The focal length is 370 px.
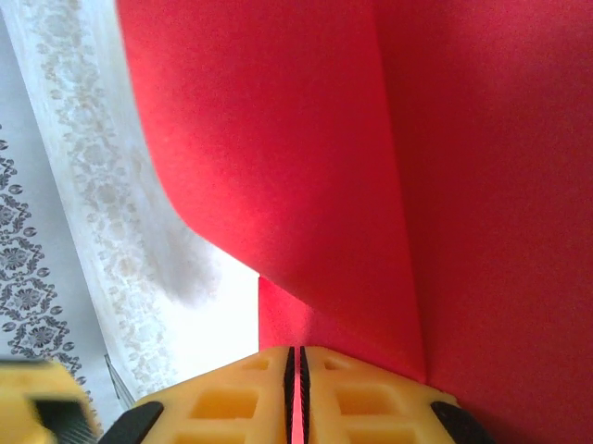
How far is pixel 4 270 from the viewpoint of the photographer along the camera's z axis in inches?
18.77

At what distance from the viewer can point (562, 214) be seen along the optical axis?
0.146 feet

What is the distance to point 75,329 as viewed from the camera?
52.9 cm

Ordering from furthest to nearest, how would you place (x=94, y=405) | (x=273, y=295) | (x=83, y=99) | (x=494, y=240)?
(x=94, y=405) → (x=83, y=99) → (x=273, y=295) → (x=494, y=240)

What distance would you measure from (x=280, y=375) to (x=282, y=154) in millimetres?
44

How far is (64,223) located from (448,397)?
56.9cm

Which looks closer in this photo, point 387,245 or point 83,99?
point 387,245

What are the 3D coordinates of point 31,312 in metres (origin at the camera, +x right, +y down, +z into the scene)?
(-0.365, 0.119, 0.497)

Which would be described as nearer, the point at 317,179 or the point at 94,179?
the point at 317,179

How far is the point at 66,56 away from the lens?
226mm

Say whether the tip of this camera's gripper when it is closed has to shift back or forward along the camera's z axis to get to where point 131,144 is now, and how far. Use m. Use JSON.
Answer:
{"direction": "forward", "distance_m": 0.077}

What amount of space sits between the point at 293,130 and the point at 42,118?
43.8cm

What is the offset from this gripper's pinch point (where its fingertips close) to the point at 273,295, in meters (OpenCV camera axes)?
(-0.007, -0.016, 0.010)

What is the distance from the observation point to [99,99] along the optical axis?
7.57 inches

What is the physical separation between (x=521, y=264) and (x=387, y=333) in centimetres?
3.0

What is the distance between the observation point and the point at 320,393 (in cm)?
6.7

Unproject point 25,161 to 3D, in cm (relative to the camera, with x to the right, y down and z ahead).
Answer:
(-36.1, -8.6, 47.9)

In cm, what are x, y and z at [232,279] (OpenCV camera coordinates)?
(-2.2, 1.8, 12.4)

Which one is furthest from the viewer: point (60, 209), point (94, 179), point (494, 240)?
point (60, 209)

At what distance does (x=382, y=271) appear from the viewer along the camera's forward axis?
0.224 ft

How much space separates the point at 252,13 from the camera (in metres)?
0.063

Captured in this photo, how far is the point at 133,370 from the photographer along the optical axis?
0.364 m

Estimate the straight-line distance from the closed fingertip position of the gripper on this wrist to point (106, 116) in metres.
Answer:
0.169

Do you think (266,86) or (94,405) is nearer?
(266,86)

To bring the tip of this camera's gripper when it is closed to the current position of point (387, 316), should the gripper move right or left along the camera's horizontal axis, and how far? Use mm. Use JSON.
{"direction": "right", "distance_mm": 17}

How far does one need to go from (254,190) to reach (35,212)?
0.540 m

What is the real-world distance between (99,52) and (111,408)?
22.93 inches
